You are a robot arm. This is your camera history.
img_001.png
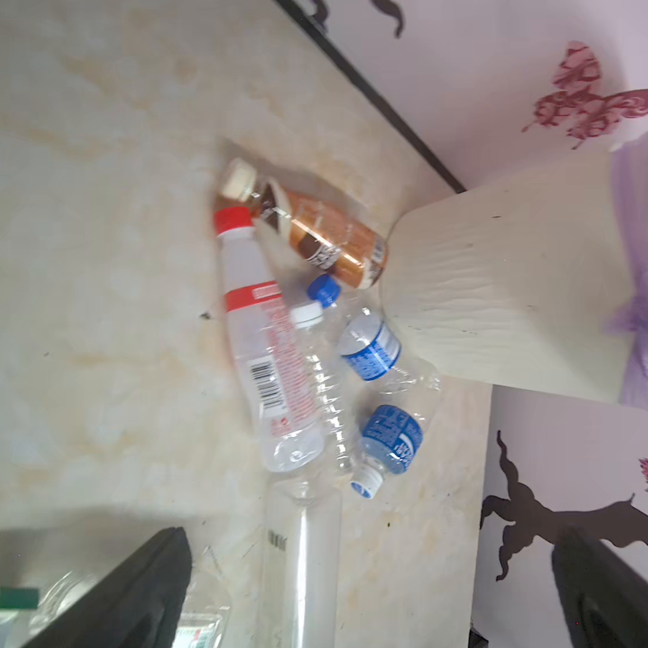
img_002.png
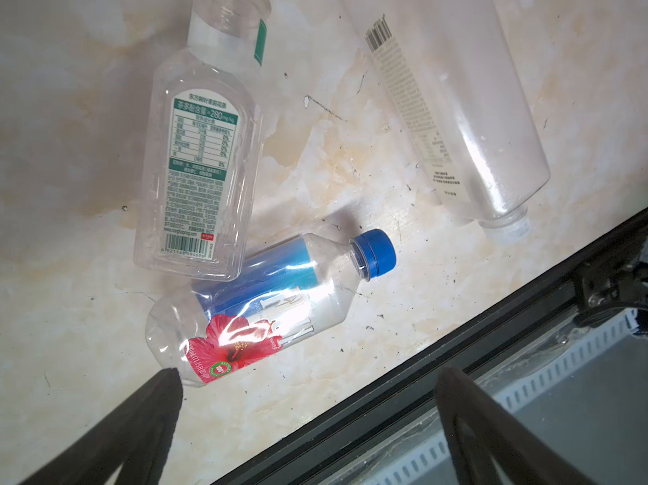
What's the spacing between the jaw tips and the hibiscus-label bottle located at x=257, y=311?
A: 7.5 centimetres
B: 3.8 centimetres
A
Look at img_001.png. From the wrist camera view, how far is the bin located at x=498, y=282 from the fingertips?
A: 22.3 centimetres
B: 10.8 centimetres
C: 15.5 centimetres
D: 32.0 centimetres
D
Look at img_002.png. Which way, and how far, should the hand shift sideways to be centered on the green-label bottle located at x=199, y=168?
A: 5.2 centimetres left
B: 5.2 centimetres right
A
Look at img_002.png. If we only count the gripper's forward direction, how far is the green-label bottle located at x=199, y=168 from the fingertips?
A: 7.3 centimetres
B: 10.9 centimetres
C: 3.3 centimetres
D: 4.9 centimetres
A
